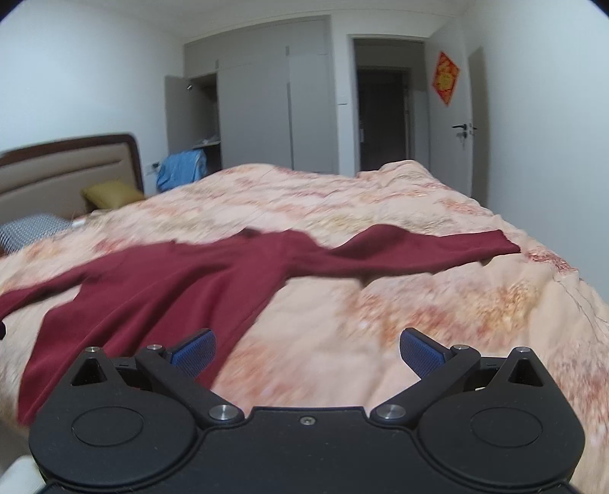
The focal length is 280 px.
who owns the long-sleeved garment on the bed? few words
Can't tell from a photo
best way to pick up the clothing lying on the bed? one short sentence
Pinch a raised fold of the dark red fabric and lift slowly so you don't grab the bedding too.
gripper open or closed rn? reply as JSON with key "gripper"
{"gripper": "open"}
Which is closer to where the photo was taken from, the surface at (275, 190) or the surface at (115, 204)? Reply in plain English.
Closer: the surface at (275, 190)
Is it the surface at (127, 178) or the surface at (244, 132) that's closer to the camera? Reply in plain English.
Should be the surface at (127, 178).
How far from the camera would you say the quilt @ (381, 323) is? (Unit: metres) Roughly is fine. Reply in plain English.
Looks like 0.3 m.
